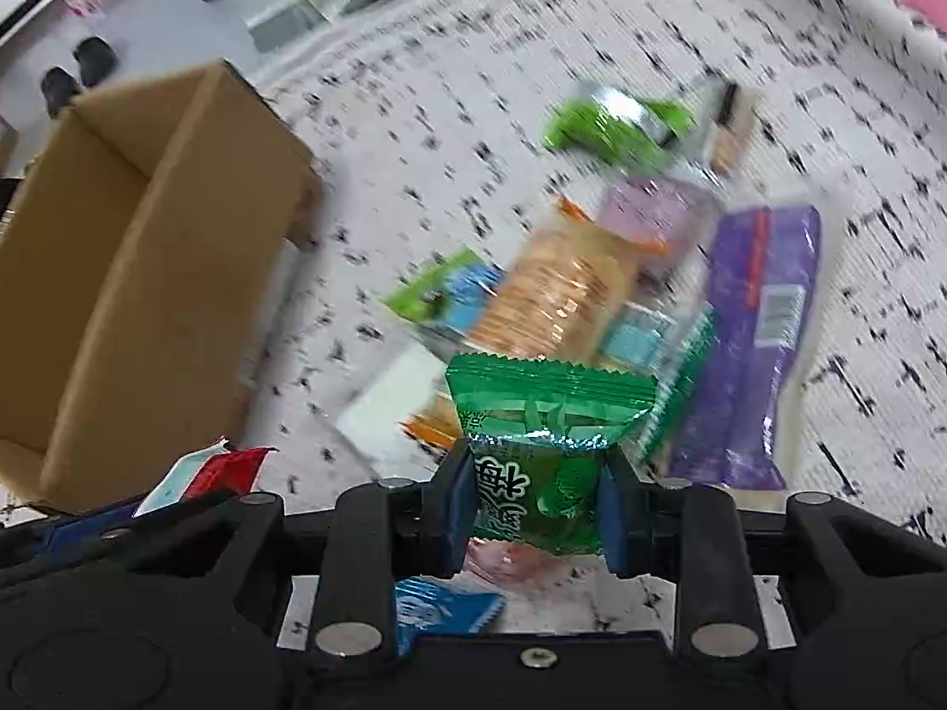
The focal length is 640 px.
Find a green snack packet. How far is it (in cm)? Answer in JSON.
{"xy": [542, 422], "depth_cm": 13.1}
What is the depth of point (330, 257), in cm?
30.9
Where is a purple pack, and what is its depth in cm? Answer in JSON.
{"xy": [766, 251], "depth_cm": 22.1}
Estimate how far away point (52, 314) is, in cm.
30.0
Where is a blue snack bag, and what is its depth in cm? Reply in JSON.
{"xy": [427, 608], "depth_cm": 19.7}
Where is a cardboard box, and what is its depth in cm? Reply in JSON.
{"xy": [107, 321], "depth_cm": 20.3}
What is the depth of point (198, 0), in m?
1.492
